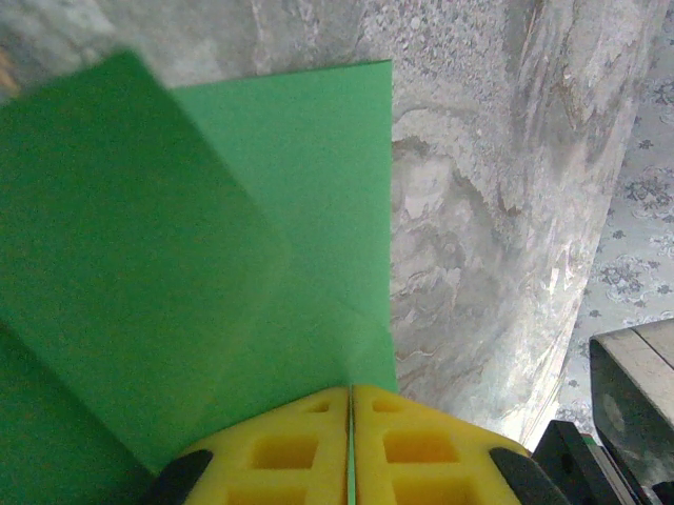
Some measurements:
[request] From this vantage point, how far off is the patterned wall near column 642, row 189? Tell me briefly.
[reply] About 20.3 inches from the camera.
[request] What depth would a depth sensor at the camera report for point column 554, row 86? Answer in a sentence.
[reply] Its depth is about 6.8 inches.
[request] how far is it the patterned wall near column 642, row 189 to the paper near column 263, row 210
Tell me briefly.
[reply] Somewhere around 23.8 inches.
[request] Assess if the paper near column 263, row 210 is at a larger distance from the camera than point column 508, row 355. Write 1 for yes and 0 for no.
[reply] 0
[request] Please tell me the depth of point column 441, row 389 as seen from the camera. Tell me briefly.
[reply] 6.3 inches, roughly.
